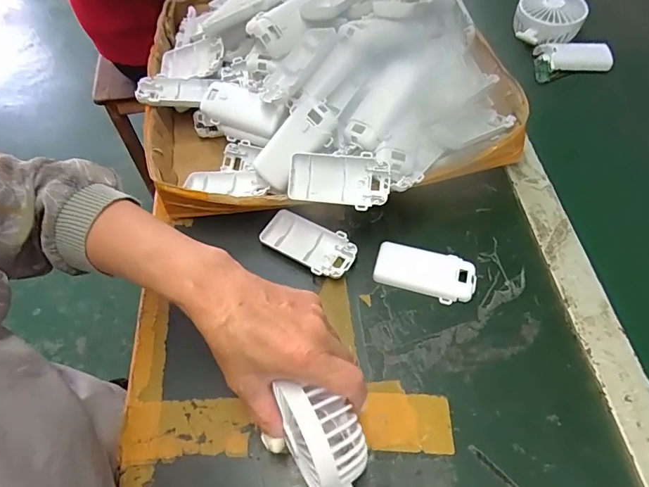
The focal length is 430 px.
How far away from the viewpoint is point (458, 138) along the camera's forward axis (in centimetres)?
44.1

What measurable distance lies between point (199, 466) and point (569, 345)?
13.16 inches

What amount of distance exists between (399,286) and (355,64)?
0.736ft

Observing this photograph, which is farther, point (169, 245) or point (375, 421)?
point (375, 421)

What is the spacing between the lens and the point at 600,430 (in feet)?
1.153

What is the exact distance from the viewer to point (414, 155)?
421 millimetres

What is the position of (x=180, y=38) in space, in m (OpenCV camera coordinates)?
(-0.202, -0.287, 0.595)

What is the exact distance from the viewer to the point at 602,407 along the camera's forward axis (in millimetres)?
360

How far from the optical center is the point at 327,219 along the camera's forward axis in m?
0.459

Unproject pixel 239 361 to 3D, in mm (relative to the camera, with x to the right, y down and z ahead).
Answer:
(-56, 77, 280)

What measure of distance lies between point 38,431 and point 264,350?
0.459ft

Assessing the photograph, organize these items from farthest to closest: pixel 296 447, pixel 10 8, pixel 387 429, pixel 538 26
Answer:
pixel 10 8
pixel 538 26
pixel 387 429
pixel 296 447

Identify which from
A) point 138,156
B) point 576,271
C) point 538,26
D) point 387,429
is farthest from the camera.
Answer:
point 138,156

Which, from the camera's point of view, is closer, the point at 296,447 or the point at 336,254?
the point at 296,447

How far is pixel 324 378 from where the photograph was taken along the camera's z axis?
0.279 meters

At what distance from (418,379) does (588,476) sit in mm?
141

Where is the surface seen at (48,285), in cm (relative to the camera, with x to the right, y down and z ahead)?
(-73.7, 11.2, 112.0)

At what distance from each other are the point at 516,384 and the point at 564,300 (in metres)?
0.097

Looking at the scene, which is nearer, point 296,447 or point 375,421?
point 296,447

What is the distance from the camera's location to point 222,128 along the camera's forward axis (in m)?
0.474

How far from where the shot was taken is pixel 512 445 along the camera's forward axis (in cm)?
35.0

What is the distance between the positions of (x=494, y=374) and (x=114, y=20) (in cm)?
72.5

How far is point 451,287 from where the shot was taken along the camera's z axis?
1.352 feet
